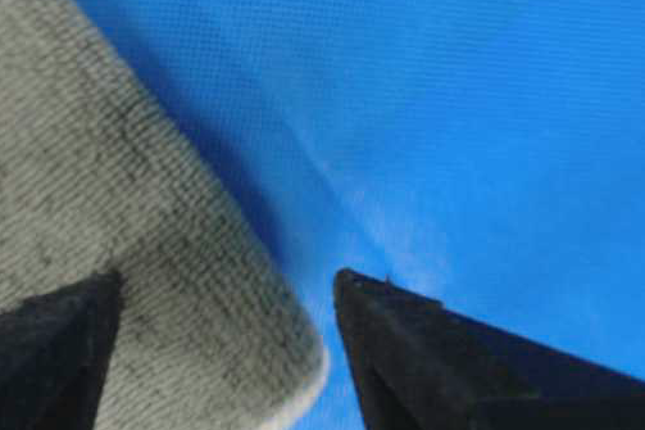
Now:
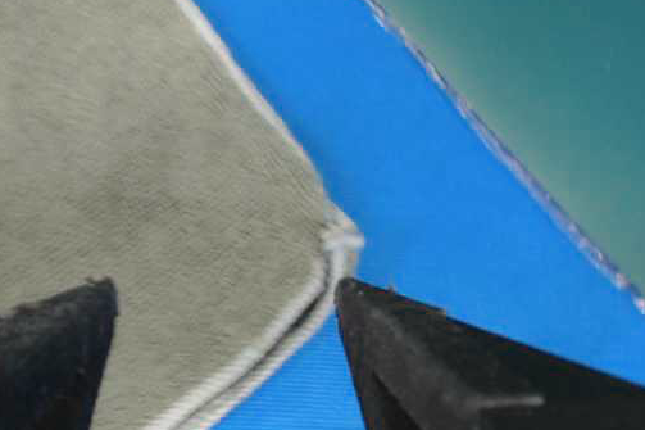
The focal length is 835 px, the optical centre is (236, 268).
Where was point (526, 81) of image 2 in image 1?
out of view
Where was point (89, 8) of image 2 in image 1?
out of view
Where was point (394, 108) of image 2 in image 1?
out of view
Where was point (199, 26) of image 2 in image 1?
out of view
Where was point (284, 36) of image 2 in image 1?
out of view
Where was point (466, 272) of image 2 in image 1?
out of view
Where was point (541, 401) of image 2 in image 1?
on the gripper
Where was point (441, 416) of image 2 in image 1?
on the gripper
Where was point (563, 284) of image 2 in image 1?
out of view
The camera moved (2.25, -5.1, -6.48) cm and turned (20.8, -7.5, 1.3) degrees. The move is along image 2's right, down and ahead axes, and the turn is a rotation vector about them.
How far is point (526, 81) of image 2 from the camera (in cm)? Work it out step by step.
Same point in image 1: out of view, so can't triangulate
Estimated depth ≈ 27.9 cm
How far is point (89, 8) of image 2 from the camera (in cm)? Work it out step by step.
Same point in image 1: out of view, so can't triangulate
Estimated depth ≈ 27.3 cm
